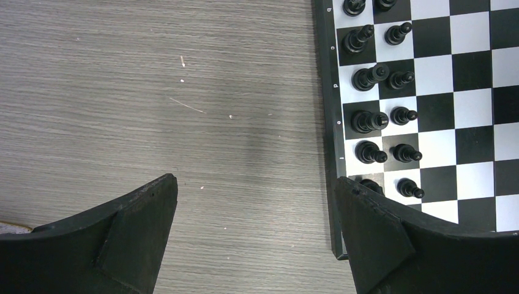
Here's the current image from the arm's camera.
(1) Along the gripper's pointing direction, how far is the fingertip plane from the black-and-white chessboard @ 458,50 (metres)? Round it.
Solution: Estimated 0.12 m.
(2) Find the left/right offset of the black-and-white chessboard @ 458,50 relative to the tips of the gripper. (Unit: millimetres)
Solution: About 170 mm right, I think.
